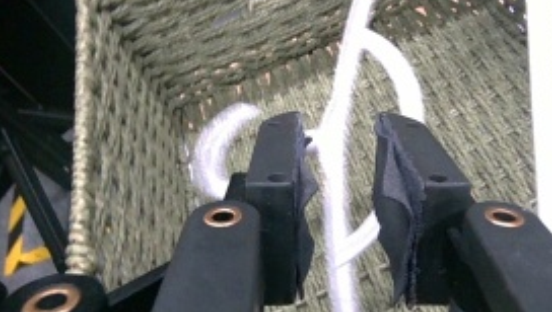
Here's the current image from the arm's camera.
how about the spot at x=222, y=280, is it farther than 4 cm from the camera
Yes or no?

yes

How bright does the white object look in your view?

It looks very bright and washed out, with little surface detail visible.

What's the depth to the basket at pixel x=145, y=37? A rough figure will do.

about 31 cm

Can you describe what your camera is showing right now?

Your two black gripper fingers are positioned over a woven basket, with a white object made of a long straight bar and curved parts in view.

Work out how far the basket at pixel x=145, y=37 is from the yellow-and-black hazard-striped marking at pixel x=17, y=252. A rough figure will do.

about 108 cm

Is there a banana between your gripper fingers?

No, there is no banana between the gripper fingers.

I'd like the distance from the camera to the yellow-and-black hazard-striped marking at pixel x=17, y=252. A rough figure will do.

about 117 cm

